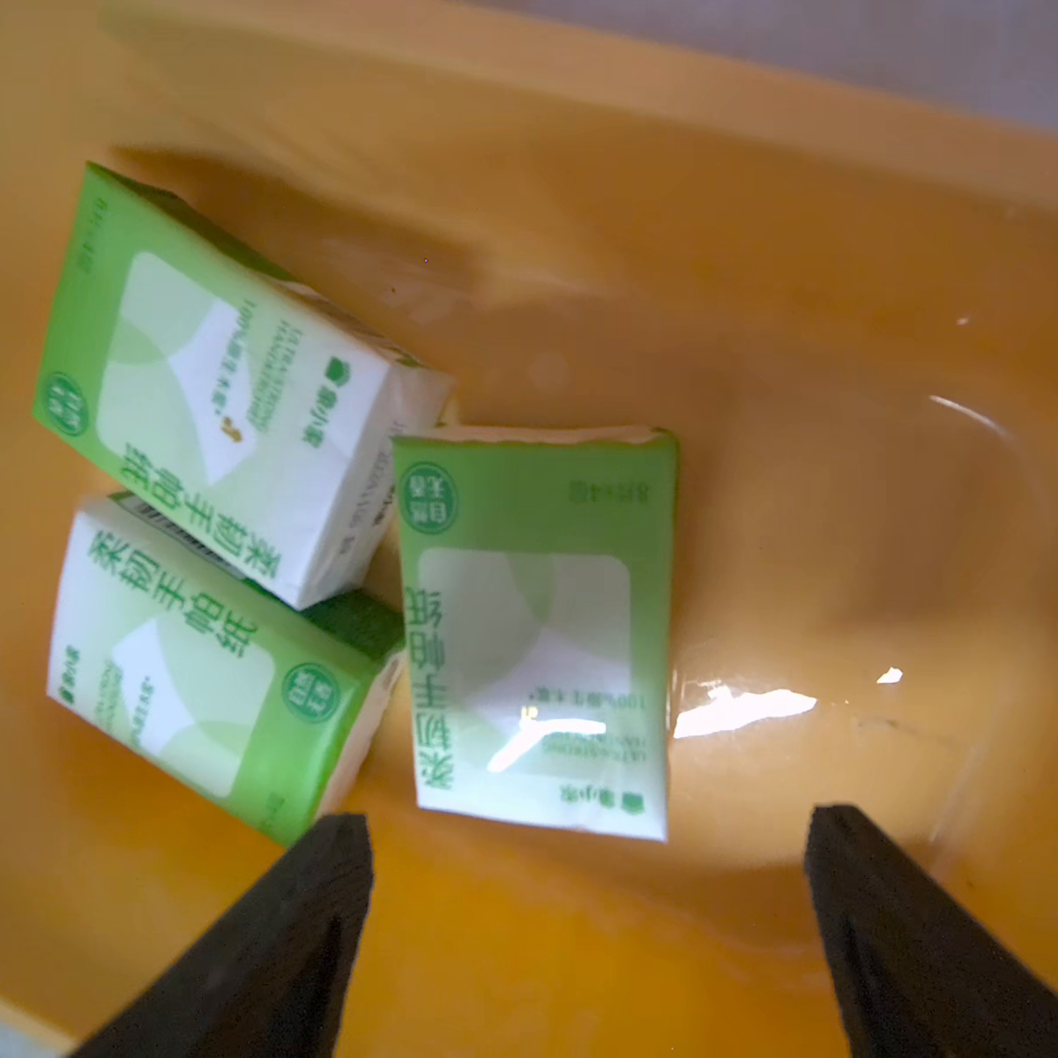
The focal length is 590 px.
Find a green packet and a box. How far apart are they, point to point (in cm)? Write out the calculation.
Green packet: at (537, 516), depth ≈ 10.7 cm
Box: at (219, 387), depth ≈ 11.5 cm
Gap in the image plane ≈ 6.7 cm
Depth gap = 11.5 − 10.7 = 0.8 cm
Straight-line distance = √(gap in the image plane² + depth gap²) = √(6.7² + 0.8²) = 6.7 cm
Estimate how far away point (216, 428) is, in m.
0.117
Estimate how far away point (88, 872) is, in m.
0.131
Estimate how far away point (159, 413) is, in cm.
11.9
